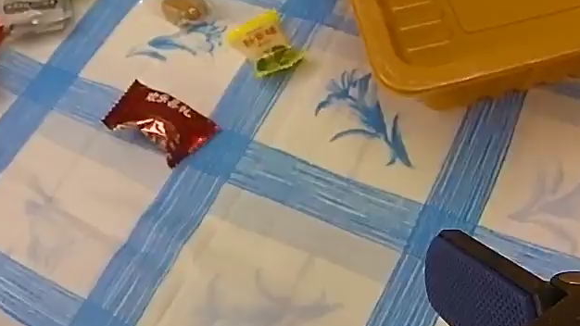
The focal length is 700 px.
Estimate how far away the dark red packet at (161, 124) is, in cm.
38.0
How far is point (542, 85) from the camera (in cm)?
33.4
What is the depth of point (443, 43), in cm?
36.3
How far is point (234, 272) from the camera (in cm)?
30.9
